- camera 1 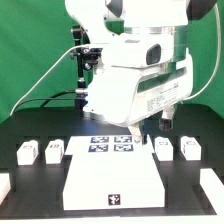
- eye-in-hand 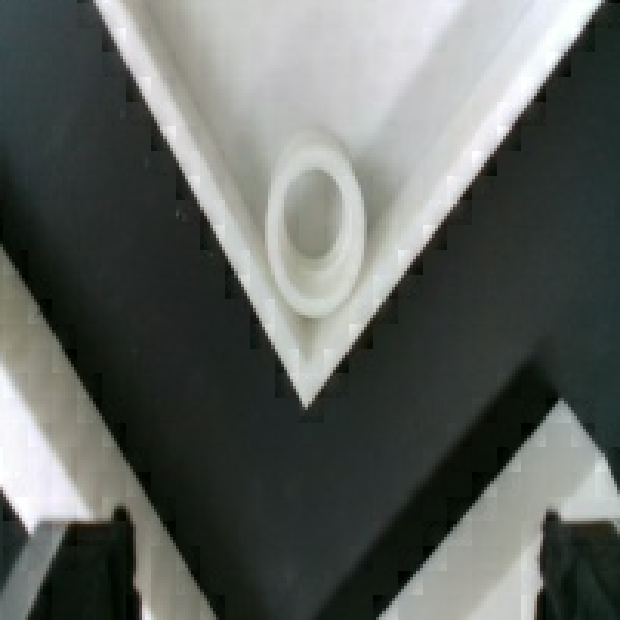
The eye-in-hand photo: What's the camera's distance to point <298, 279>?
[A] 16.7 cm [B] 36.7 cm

A

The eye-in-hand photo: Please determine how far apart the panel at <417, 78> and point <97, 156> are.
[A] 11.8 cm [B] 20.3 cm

A

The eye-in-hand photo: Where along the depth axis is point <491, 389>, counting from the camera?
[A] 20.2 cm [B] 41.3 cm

A

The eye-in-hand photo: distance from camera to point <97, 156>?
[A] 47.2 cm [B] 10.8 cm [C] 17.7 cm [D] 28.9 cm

C

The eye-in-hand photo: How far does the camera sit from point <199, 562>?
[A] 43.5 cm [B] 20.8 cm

B

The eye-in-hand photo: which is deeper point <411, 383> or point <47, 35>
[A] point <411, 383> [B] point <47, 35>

A

